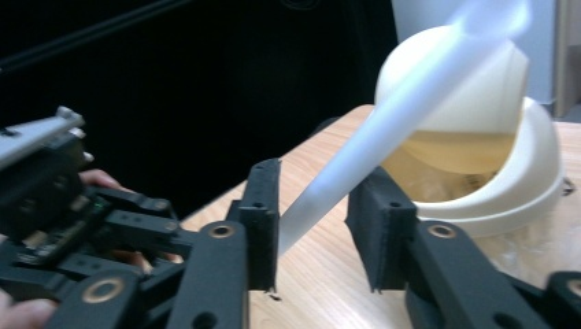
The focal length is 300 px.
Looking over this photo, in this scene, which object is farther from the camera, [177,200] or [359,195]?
[177,200]

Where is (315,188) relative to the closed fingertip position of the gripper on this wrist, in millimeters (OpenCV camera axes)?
(1, 3, 0)

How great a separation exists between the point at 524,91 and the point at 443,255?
15.7 centimetres

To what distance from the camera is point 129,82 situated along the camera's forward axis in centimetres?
115.2

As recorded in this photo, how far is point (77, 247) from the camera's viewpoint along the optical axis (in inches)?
6.29

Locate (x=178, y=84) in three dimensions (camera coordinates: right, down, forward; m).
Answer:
(-0.469, -0.337, 1.256)

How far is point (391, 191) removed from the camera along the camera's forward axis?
0.082 meters

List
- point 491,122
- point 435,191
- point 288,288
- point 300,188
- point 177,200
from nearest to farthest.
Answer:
point 491,122 → point 435,191 → point 288,288 → point 300,188 → point 177,200

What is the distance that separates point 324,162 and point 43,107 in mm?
1059

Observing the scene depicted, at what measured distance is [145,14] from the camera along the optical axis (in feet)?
3.683

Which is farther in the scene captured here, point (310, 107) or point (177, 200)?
point (310, 107)

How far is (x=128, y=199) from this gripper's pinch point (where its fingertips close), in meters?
0.128

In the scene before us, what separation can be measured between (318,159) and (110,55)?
3.177 feet

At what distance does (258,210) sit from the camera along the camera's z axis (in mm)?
75

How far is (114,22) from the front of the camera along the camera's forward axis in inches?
42.37

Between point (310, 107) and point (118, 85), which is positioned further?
point (310, 107)

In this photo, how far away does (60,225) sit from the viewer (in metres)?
0.161

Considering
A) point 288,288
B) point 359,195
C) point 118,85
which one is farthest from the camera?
point 118,85

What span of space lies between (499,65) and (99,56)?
1.268 metres

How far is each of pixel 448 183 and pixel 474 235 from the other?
0.379ft

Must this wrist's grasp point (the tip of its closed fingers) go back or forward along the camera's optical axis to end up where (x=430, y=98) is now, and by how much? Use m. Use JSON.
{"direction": "back", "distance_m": 0.027}

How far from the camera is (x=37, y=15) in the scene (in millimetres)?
963

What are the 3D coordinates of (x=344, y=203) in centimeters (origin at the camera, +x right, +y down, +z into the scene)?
(8.1, 5.9, 44.3)

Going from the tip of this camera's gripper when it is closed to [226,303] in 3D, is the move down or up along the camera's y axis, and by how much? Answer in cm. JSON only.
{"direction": "down", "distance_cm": 1.7}

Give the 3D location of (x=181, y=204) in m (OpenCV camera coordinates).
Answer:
(-0.510, 0.192, 1.402)

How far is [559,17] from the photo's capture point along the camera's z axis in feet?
3.711

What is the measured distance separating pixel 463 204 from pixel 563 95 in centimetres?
157.6
